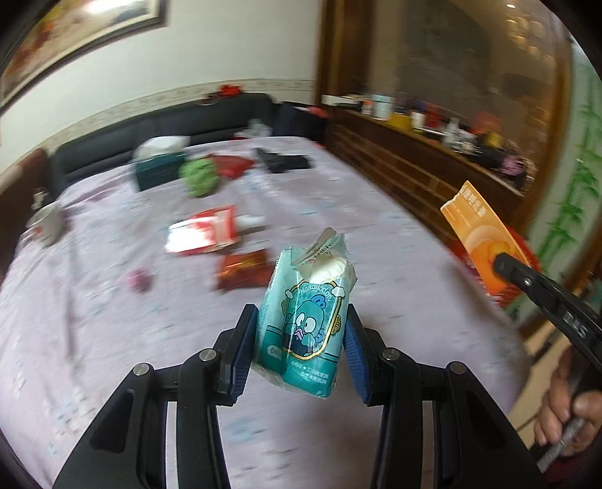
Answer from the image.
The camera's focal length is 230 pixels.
Q1. Is the surface at 256,65 further away from the camera than the table at pixel 395,233?
A1. Yes.

Q2. In this image, which is closer: the surface at 141,328 or the surface at 263,124?
A2. The surface at 141,328.

Q3. Note to self: check how much farther the surface at 304,178 is from the camera than the surface at 414,275.
A3. 20.4 cm.

Q4. Is the separation between the shiny red-brown foil wrapper at pixel 245,269 and the camera under 10 cm?
A4. No.

Q5. How far is the surface at 141,328 located from the table at pixel 395,233?
A5. 37.2 cm.

Q6. Quick one: the surface at 454,158 nearer the lens than the surface at 263,73?
A6. Yes.

